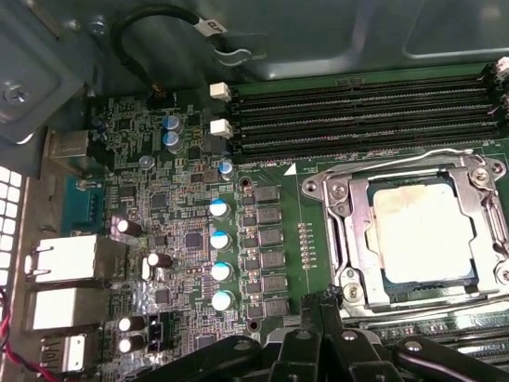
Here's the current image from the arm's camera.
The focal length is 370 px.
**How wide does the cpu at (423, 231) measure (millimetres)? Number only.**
49

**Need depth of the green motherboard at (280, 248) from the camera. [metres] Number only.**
0.174

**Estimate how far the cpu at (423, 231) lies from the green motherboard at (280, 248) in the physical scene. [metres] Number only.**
0.067

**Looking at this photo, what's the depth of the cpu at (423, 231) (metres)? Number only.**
0.169

